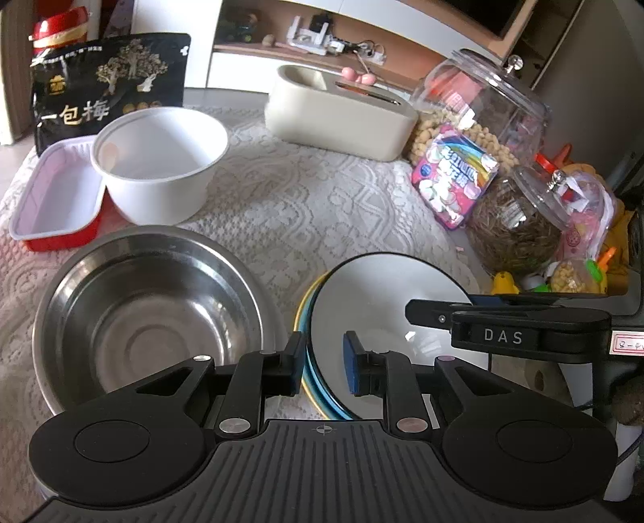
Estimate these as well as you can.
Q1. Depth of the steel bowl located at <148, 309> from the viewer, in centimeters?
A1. 21.9

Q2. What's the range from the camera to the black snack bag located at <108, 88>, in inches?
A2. 10.4

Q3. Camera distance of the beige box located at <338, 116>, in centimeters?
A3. 41.6

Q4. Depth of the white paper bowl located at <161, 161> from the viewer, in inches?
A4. 12.3

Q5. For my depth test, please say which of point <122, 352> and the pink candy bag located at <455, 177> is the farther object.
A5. pink candy bag located at <455, 177>

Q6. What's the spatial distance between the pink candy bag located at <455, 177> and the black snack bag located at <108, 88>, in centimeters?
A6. 52.4

